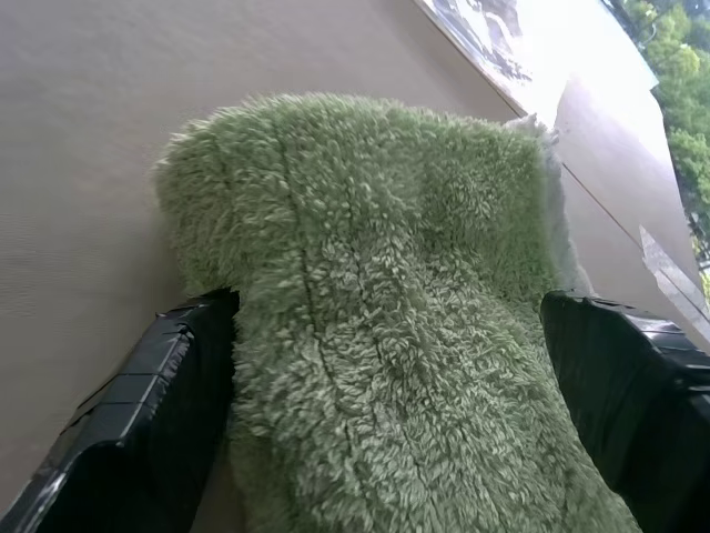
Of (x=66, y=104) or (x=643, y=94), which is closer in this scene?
(x=66, y=104)

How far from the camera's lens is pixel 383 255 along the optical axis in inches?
3.76

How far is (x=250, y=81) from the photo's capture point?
0.434ft

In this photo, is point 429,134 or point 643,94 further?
point 643,94

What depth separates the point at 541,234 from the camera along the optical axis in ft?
0.439

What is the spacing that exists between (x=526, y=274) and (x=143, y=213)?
0.105 metres

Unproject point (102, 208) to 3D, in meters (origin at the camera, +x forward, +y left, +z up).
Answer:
(0.092, 0.053, 0.012)

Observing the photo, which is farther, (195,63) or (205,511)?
(195,63)

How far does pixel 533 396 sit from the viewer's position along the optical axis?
10.8 centimetres

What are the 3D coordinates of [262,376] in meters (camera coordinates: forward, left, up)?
(0.078, 0.016, -0.020)

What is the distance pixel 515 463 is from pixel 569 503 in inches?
0.66

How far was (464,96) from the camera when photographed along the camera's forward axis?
0.219 meters

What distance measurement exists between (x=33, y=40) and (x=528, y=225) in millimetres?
136

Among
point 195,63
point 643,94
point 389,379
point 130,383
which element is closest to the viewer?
point 130,383

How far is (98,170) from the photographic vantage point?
0.095 meters

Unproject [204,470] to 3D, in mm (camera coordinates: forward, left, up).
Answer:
(70, 23, -33)

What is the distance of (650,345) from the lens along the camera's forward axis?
0.217ft

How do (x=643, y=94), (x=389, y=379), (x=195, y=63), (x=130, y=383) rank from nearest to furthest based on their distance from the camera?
(x=130, y=383) → (x=389, y=379) → (x=195, y=63) → (x=643, y=94)

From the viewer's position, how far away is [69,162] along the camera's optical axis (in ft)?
0.305

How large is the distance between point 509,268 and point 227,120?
0.289 ft

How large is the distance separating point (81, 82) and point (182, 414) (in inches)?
3.28

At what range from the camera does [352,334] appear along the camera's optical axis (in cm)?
8.6
